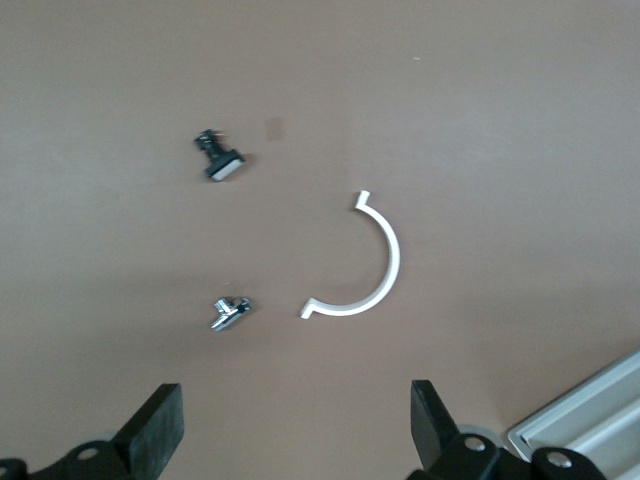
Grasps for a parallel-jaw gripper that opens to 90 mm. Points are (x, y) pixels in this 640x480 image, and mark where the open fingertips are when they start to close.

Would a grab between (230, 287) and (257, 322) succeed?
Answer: Yes

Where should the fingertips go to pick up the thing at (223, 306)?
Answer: [[215, 292], [240, 324]]

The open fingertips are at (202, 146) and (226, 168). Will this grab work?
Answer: No

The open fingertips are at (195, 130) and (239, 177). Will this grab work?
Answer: Yes

